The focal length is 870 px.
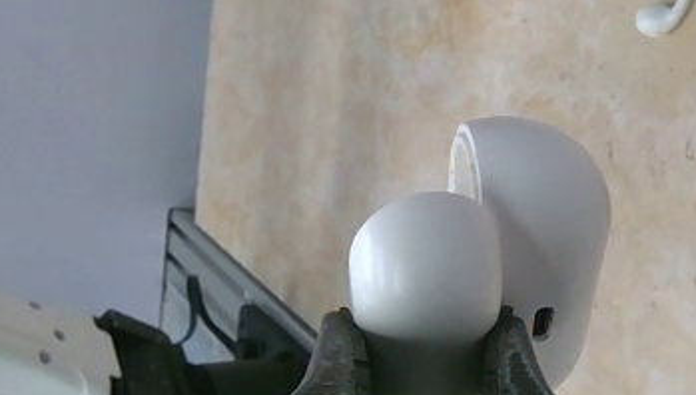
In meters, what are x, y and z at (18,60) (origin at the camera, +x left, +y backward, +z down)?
(0.261, -0.736, -0.110)

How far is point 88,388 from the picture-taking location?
45.6 cm

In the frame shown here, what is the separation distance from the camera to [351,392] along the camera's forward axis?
105 millimetres

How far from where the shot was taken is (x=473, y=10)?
410 millimetres

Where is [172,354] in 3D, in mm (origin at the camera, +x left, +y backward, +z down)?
(101, -527, 93)

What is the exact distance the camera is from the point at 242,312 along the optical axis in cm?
65.7

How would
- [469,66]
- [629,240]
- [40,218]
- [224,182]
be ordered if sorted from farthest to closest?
[40,218]
[224,182]
[469,66]
[629,240]

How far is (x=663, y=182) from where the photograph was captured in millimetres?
304

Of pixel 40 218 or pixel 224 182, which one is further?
pixel 40 218

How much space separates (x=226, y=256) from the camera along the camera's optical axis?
703 millimetres

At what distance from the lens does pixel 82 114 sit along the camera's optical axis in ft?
2.526

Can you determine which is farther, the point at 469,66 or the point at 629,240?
the point at 469,66

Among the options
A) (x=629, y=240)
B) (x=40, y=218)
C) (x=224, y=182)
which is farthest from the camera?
(x=40, y=218)

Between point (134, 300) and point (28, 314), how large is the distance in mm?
383

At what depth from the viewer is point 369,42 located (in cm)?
50.0

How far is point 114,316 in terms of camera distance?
0.507m

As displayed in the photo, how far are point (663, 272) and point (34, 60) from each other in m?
0.587

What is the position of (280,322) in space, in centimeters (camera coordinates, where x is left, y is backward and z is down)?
(4.4, -60.3, 8.6)

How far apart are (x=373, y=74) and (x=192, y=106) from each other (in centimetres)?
34.6

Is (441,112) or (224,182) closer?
(441,112)

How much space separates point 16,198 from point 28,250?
1.88 inches

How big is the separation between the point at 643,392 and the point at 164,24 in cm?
57.8

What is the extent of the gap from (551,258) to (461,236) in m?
0.036
